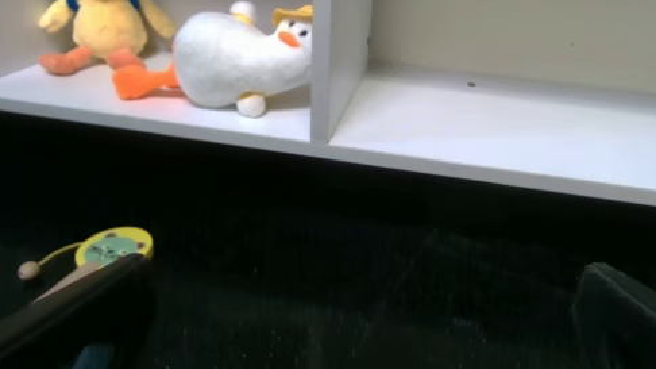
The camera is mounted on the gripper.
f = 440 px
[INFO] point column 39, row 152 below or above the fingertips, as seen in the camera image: above
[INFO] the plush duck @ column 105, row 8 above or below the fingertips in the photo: above
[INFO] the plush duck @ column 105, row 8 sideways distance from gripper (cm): left: 25.4
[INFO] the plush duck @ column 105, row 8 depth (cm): 41.7
